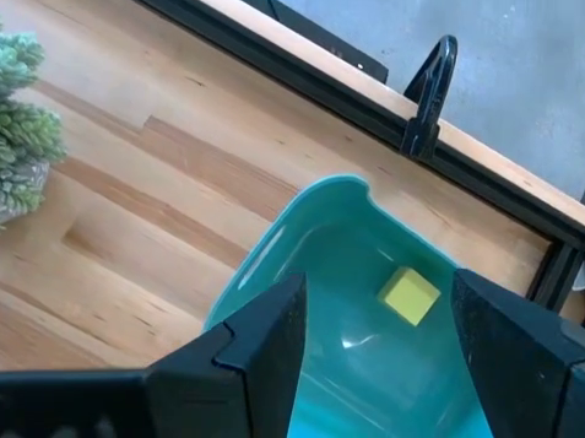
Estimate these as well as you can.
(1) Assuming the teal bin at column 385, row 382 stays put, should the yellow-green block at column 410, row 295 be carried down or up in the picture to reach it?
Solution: down
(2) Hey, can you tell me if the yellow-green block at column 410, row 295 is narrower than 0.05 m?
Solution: yep
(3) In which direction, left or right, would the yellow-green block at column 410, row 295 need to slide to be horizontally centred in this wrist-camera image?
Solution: left
